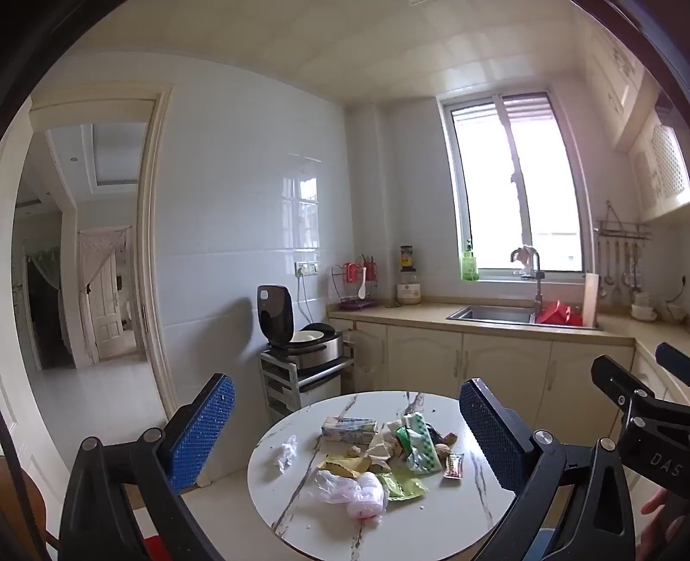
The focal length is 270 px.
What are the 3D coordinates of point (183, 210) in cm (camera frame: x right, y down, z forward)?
(-73.1, -41.5, 100.5)

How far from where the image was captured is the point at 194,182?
1.03m

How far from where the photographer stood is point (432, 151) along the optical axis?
5.386 ft

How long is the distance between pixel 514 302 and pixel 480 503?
1.44 meters

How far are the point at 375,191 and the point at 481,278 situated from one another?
3.029ft

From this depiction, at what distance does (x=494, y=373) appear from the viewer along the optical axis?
3.499 feet

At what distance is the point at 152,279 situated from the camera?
2.994 ft

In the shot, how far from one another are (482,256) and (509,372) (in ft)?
2.94

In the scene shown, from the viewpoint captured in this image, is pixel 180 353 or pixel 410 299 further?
pixel 410 299

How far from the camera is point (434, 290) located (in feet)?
5.84

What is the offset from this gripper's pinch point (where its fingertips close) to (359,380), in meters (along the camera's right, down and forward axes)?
(0.069, 0.405, 1.411)

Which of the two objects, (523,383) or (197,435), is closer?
(197,435)

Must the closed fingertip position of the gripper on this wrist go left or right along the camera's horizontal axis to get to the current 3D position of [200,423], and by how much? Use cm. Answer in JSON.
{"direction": "left", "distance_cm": 5.3}

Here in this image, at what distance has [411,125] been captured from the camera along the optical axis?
169.7cm

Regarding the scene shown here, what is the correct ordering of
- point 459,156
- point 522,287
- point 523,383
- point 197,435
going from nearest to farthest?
point 197,435
point 523,383
point 522,287
point 459,156

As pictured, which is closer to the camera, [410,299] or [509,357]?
[509,357]

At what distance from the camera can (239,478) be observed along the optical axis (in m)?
1.17

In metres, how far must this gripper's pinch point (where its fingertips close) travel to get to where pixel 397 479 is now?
0.38

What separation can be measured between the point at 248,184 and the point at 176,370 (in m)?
0.96

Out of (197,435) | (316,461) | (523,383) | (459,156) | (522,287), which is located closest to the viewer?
(197,435)

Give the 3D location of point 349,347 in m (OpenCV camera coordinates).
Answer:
(0.010, 0.229, 1.447)

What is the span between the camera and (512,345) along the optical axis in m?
1.00

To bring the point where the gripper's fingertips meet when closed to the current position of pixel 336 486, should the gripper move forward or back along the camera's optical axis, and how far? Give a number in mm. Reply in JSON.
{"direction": "forward", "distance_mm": 242}

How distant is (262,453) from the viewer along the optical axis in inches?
18.98

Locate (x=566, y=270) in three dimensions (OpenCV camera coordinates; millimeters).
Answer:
(1356, -207, 1293)

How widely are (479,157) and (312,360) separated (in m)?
1.70

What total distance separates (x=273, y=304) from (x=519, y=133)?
6.258 feet
